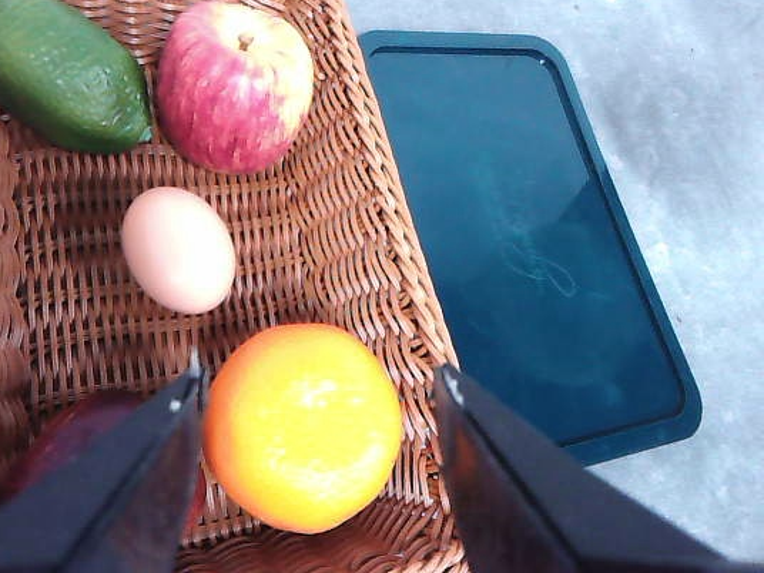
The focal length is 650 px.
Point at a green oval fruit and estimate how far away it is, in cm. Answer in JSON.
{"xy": [49, 66], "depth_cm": 26.4}
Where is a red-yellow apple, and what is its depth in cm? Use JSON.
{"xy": [237, 70], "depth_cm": 27.0}
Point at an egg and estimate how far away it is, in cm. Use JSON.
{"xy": [176, 241], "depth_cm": 26.5}
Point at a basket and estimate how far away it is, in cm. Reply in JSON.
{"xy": [24, 312], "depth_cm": 27.4}
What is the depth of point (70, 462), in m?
0.09
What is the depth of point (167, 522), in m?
0.10
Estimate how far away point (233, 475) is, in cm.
23.3
